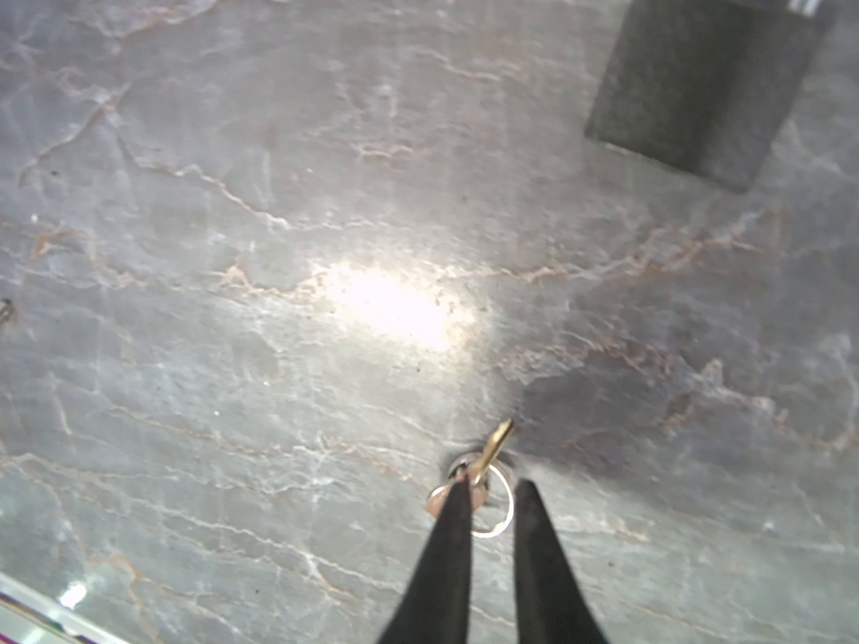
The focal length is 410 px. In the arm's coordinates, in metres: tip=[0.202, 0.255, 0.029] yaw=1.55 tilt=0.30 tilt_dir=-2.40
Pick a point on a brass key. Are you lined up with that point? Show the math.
Brass key: at (481, 465)
Spot straight below the gripper: (501, 453)
Gap right in the image ≈ -0.005 m
Gap up in the image ≈ -0.004 m
Image right, in the arm's axes = (cos(yaw), sin(yaw)) = (cos(1.55), sin(1.55)) = (0.021, 1.000)
Image up, in the arm's axes = (-sin(yaw), cos(yaw)) = (-1.000, 0.021)
Move = gap right × image right + gap up × image up = -0.005 × (0.021, 1.000) + (-0.004) × (-1.000, 0.021) = (0.004, -0.005) m
Goal = tip + move = (0.202, 0.255) + (0.004, -0.005) = (0.206, 0.250) m
Length of the move = √(0.004² + (-0.005)²) = 0.006 m
Lined up (within 0.02 m)? 0.006 < 0.02, so yes
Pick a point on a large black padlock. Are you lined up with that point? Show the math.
Large black padlock: at (707, 75)
Spot straight below the gripper: (501, 453)
Gap right in the image ≈ 0.038 m
Gap up in the image ≈ 0.085 m
Image right, in the arm's axes = (cos(yaw), sin(yaw)) = (cos(1.55), sin(1.55)) = (0.021, 1.000)
Image up, in the arm's axes = (-sin(yaw), cos(yaw)) = (-1.000, 0.021)
Move = gap right × image right + gap up × image up = 0.038 × (0.021, 1.000) + 0.085 × (-1.000, 0.021) = (-0.084, 0.040) m
Goal = tip + move = (0.202, 0.255) + (-0.084, 0.040) = (0.118, 0.295) m
Length of the move = √((-0.084)² + 0.040²) = 0.093 m
Lined up (within 0.02 m)? 0.093 ≥ 0.02, so no
